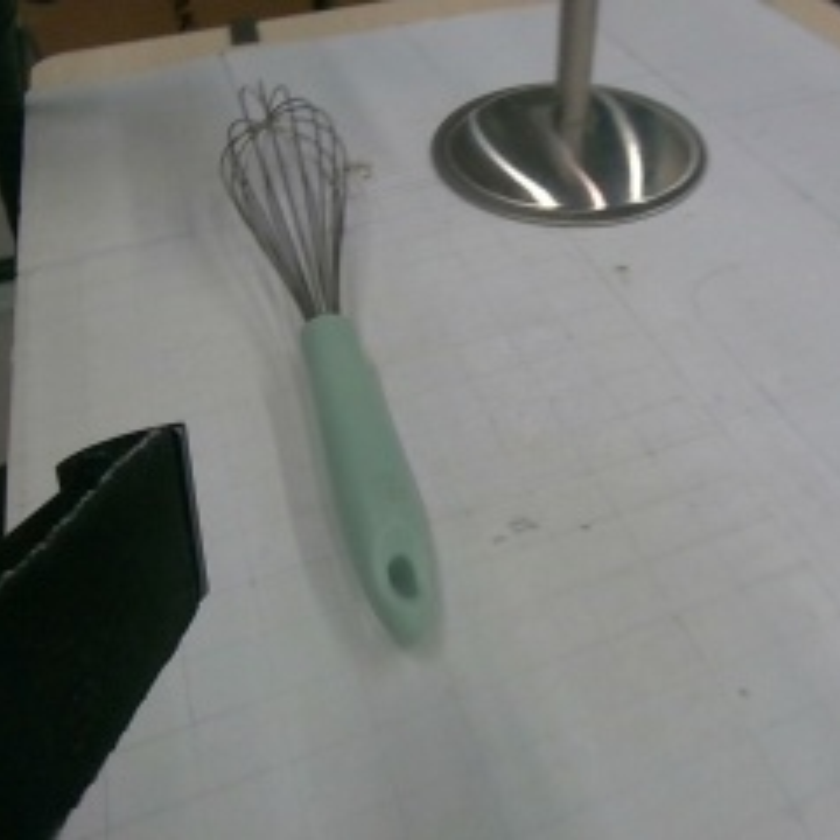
Exceeds 10 millimeters in width: the handle at [379, 502]? -> yes
So how far away from us is the whisk in this picture, in mm? -> 420
Tell me the distance from the camera to the handle at [379, 502]. In mm, please. -> 235
